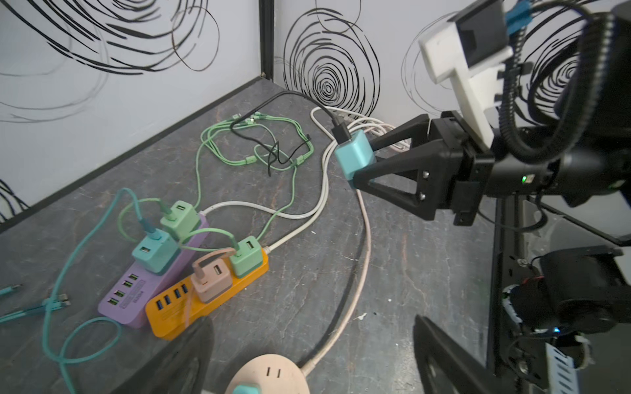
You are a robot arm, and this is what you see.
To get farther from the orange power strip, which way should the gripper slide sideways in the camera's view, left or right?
right
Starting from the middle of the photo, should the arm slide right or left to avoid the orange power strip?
right
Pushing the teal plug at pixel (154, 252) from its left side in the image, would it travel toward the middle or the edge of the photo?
the middle
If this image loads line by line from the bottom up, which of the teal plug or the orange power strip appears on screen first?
the orange power strip
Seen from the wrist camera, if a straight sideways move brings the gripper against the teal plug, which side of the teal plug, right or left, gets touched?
right
